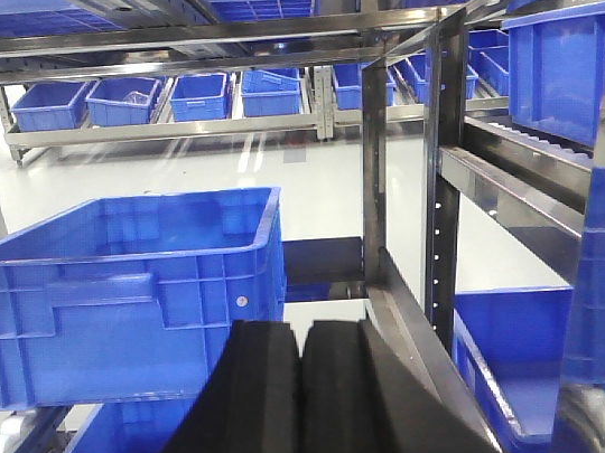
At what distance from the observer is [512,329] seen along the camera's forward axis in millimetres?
1278

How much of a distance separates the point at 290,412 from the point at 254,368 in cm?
1.2

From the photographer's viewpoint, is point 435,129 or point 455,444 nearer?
point 455,444

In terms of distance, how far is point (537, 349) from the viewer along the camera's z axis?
1.289 metres

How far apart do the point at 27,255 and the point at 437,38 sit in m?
0.591

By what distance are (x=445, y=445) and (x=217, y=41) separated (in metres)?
0.521

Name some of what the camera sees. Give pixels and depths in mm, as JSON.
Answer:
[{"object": "blue bin", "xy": [124, 288], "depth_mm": 555}]

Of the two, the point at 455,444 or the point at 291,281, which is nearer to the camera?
the point at 455,444

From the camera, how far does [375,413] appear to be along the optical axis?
8.5 cm

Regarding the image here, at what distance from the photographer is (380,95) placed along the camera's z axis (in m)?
0.879

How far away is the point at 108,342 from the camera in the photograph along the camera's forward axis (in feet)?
1.888

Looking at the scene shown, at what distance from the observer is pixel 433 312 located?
0.928 metres

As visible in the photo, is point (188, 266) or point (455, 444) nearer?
point (455, 444)

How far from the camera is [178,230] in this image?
955mm

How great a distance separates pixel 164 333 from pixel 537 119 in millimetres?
628

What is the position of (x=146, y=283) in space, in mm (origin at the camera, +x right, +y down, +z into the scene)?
(-154, 57, 551)

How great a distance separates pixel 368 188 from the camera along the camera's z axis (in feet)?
3.115

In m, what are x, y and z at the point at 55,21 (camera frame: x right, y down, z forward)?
(-0.247, -0.205, 0.554)
